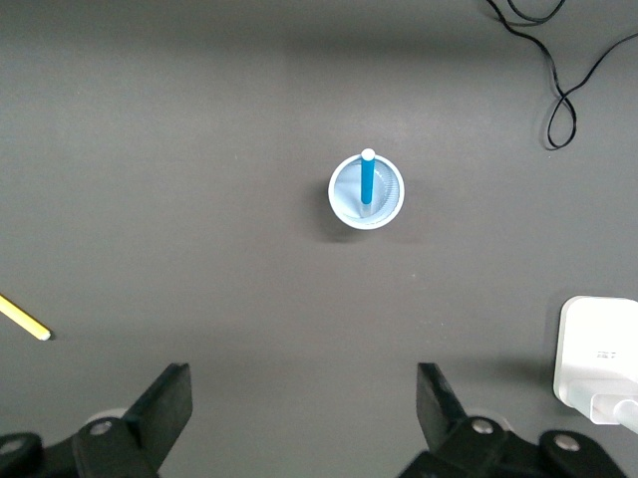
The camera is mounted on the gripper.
Is distance camera to the point at (316, 418) smaller than 100 centimetres?
yes
Is distance camera to the point at (583, 136) smaller than 77 centimetres?
yes
Is distance camera to the point at (170, 69) smaller than 90 centimetres?
yes
Is distance camera to the point at (475, 354) smaller than 120 centimetres?
yes
Is distance camera to the point at (333, 312) smaller than 140 centimetres?
yes
Is distance camera to the point at (312, 182) smaller than 20 centimetres?
no
Estimate depth: the point at (609, 344). Say it as you would aloud.
fifty-seven centimetres
